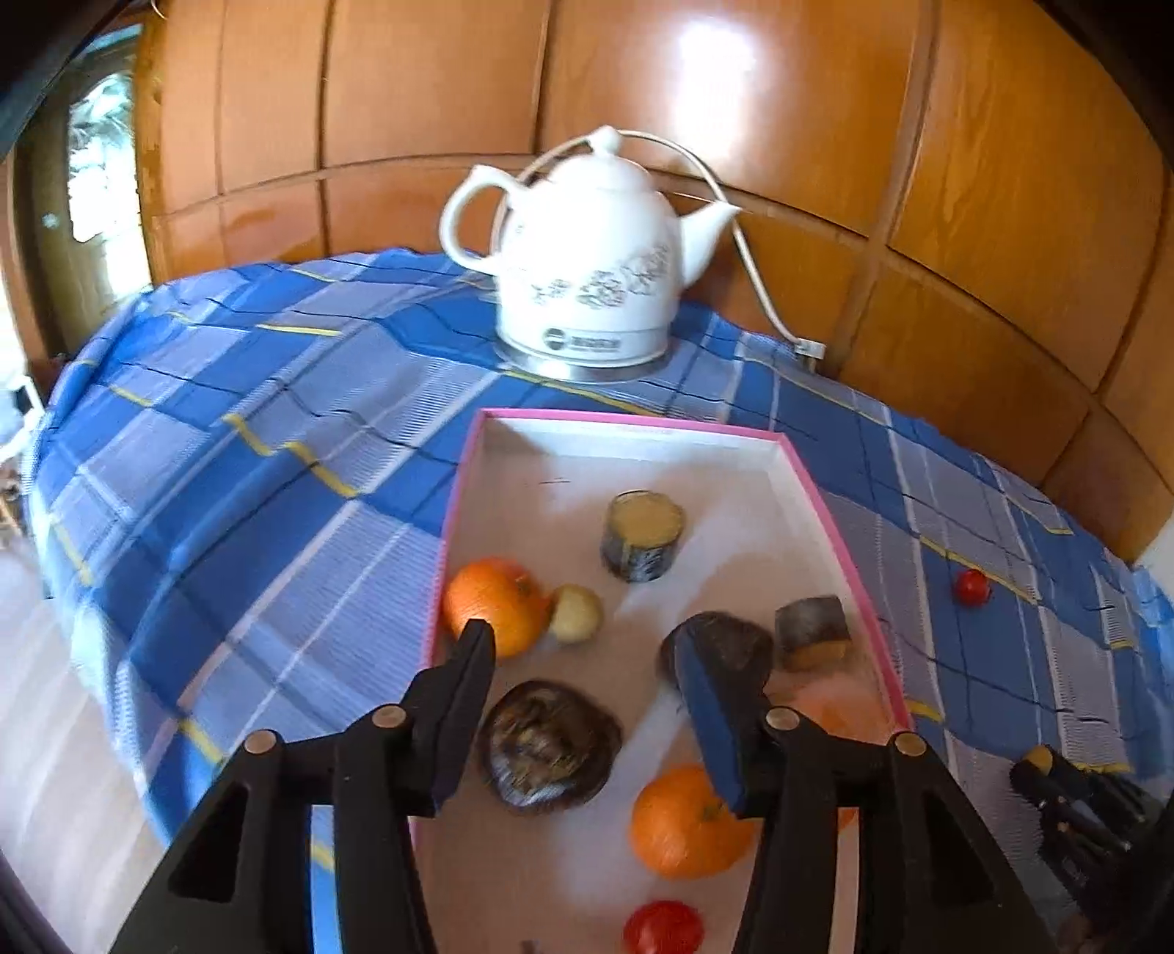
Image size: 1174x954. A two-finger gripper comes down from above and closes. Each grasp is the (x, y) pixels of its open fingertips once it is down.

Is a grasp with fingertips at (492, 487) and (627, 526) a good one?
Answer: No

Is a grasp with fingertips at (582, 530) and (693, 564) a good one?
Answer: Yes

